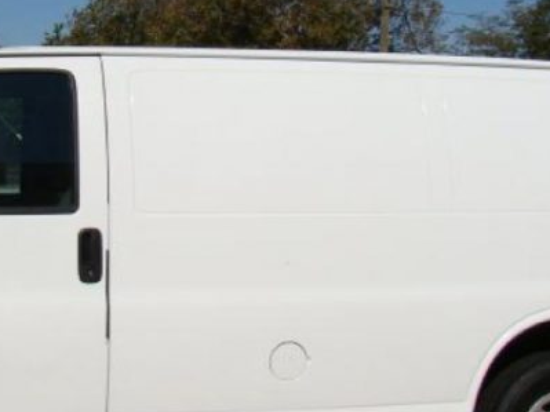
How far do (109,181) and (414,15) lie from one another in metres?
32.9

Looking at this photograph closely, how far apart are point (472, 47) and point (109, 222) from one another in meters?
43.5

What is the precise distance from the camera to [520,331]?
5273 millimetres

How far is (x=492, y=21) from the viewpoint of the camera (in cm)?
4776

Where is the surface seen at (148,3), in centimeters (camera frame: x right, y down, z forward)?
(-396, -635, 3297)

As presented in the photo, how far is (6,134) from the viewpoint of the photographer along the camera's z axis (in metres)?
4.73

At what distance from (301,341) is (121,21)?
97.6 feet

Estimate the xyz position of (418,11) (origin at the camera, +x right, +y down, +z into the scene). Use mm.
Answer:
(4830, -6608, 36546)

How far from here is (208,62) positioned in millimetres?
4880

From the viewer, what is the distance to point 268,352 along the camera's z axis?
4831mm

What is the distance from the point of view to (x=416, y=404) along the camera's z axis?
5.13 m

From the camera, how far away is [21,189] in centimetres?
465

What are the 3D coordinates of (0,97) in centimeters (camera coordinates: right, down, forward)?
(-124, -49, 474)

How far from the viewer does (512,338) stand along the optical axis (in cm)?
527

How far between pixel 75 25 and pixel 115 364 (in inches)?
1227

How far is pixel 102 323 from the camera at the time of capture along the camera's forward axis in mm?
4599
